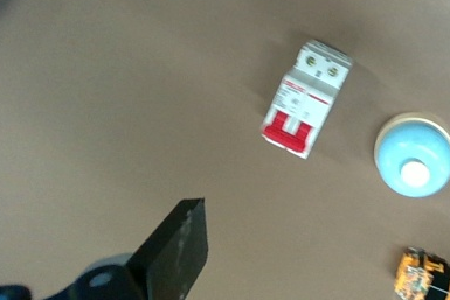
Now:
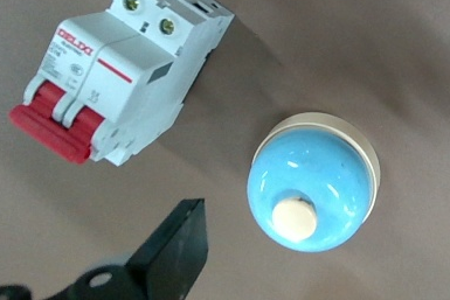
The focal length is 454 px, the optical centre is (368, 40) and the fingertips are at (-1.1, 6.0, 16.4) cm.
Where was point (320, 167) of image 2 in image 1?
[424, 142]
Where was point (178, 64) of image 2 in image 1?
[336, 93]
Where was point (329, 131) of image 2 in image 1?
[422, 121]
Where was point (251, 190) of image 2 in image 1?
[381, 164]
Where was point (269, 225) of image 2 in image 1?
[396, 183]
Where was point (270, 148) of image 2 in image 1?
[390, 136]
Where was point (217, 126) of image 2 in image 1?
[346, 130]
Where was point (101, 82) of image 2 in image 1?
[310, 106]
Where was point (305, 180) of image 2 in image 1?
[417, 151]
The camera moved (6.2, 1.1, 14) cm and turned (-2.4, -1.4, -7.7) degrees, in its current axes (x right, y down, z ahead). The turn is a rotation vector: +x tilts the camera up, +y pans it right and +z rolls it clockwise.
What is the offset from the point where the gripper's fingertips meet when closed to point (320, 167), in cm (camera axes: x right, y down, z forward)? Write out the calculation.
Match in image 1: (424, 142)
Lens distortion: small
Without the rotation = (424, 142) rotated by (2.4, 1.4, 7.7) degrees = (422, 130)
Shift in x = 422 − 320 = 102 px
Pixels from centre = 422 − 368 = 54 px
Depth = (focal length × move right − pixels from centre × move ahead) / shift = (454 × 6.2 − 54 × 14) / 102 = (2814.8 − 756) / 102 = 2058.8 / 102 = 20.2 cm
Right of the camera = (x − centre x) × depth / focal length = (320 − 368) × 20.2 / 454 = -2.1 cm
Down from the camera = (y − centre y) × depth / focal length = (167 − 40) × 20.2 / 454 = 5.7 cm
From the fingertips = (right, down, depth) − fingertips = (-2.1, 5.7, 20.2) − (-1.1, 6.0, 16.4) = (-1.0, -0.3, 3.8) cm
If I closed now, would that point be between the fingertips? no
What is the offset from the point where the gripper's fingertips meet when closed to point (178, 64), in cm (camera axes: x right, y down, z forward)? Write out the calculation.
Match in image 1: (336, 93)
Lens distortion: small
Without the rotation = (336, 93) rotated by (2.4, 1.4, 7.7) degrees = (342, 70)
Shift in x = 342 − 178 = 164 px
Pixels from centre = 342 − 368 = -26 px
Depth = (focal length × move right − pixels from centre × move ahead) / shift = (454 × 6.2 − (-26) × 14) / 164 = (2814.8 − (-364)) / 164 = 3178.8 / 164 = 19.4 cm
Right of the camera = (x − centre x) × depth / focal length = (178 − 368) × 19.4 / 454 = -8.1 cm
Down from the camera = (y − centre y) × depth / focal length = (64 − 40) × 19.4 / 454 = 1.0 cm
From the fingertips = (right, down, depth) − fingertips = (-8.1, 1.0, 19.4) − (-1.1, 6.0, 16.4) = (-7.0, -5.0, 3.0) cm
If I closed now, would that point be between the fingertips? no
